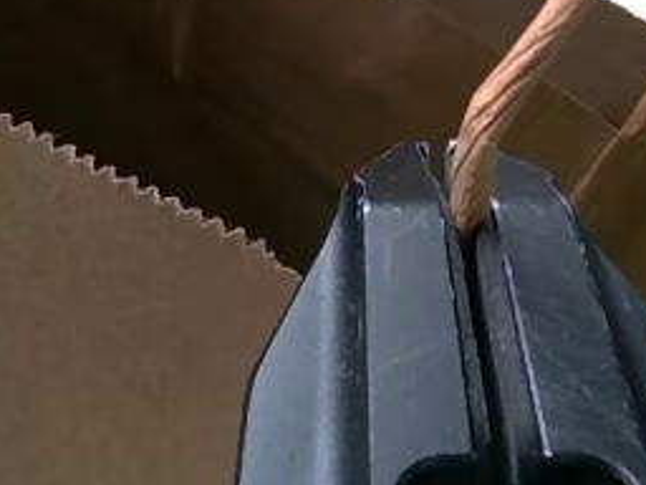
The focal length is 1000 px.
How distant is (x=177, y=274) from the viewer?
0.10 metres

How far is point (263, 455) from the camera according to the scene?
64 mm

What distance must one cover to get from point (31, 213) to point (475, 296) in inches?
2.05

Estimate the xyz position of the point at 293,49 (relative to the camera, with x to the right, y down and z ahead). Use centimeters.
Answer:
(-0.6, -3.9, 19.9)

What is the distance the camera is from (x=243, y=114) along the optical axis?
212 mm

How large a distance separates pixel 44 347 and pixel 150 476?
0.02m

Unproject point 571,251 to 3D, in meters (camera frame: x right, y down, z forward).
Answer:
(0.019, 0.001, 0.075)

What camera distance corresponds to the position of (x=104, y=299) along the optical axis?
0.10 m

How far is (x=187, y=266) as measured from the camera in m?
0.10

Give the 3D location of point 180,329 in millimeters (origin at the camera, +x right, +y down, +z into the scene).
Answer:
(-14, 9, 102)

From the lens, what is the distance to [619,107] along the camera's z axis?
0.515ft

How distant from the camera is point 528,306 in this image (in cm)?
7.0

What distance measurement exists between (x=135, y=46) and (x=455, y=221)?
0.15m

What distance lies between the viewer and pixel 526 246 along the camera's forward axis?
2.96 inches

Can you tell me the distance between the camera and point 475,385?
0.220 ft
